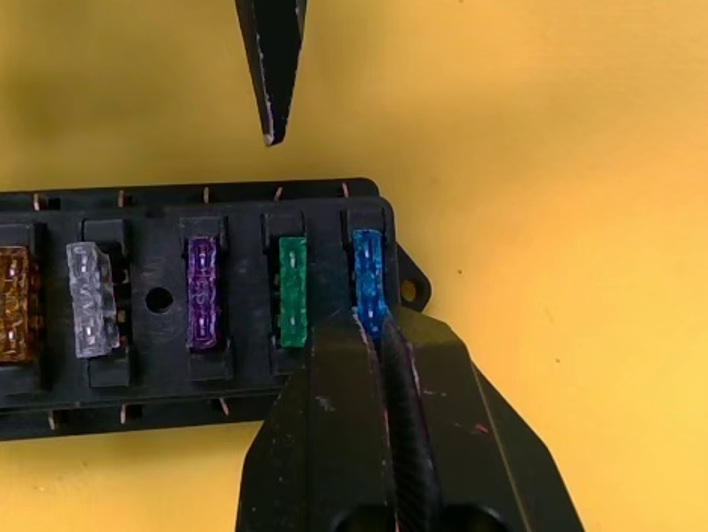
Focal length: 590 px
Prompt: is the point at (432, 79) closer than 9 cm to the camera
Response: No

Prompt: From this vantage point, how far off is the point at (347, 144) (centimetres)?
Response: 14.0

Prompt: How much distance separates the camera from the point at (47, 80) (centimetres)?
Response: 13.6

